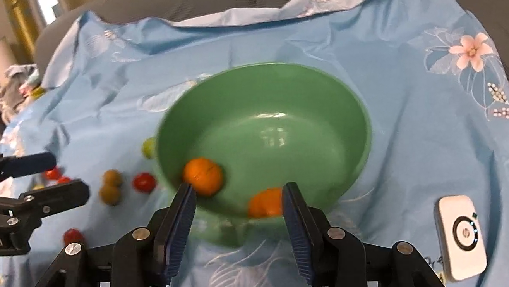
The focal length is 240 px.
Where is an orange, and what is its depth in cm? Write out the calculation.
Position in the image: (202, 173)
Opposite edges: (189, 161), (218, 190)
Size in pixels = sqrt((218 - 189)^2 + (190 - 161)^2) = 41 px
True size ≈ 4.3 cm
Depth = focal length * true size / size in pixels = 240 * 4.3 / 41 = 25.2 cm
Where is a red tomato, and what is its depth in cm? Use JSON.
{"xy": [144, 182], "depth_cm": 26.2}
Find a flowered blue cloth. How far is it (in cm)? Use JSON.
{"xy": [421, 63], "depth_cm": 38.6}
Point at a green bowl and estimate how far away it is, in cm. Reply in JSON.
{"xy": [275, 124], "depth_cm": 30.2}
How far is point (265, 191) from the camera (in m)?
0.206
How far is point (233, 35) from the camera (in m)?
0.570
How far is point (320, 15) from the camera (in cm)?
51.7
